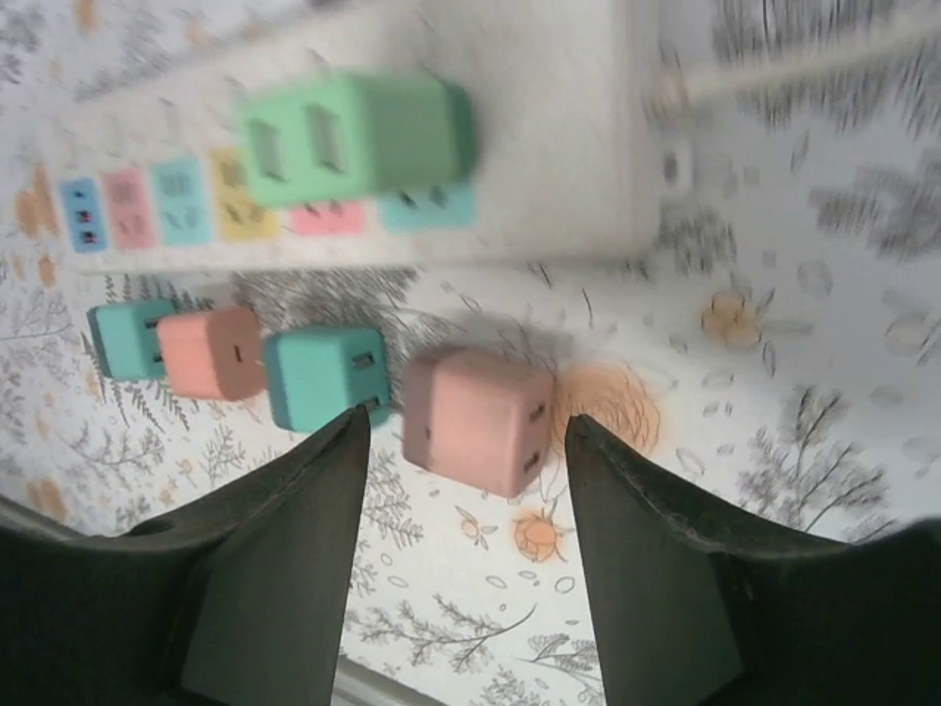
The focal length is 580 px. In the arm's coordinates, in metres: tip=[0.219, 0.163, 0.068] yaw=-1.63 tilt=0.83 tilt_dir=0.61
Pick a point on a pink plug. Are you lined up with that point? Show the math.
Pink plug: pixel (478, 416)
Where the gripper would land, going straight down: (530, 391)
Offset right in the image ~ -0.014 m
Offset up in the image ~ -0.010 m
Image right, in the arm's axes = (cos(yaw), sin(yaw)) = (cos(-1.63), sin(-1.63)) = (-0.059, -0.998)
Image up, in the arm's axes = (-sin(yaw), cos(yaw)) = (0.998, -0.059)
Move = offset right * image right + offset up * image up = -0.014 * (-0.059, -0.998) + (-0.010) * (0.998, -0.059) = (-0.009, 0.015) m
Goal = tip + move = (0.219, 0.163) + (-0.009, 0.015) = (0.210, 0.178) m
Distance to move = sqrt((-0.009)**2 + 0.015**2) = 0.017 m
Lined up (within 0.02 m)? 0.017 < 0.02, so yes
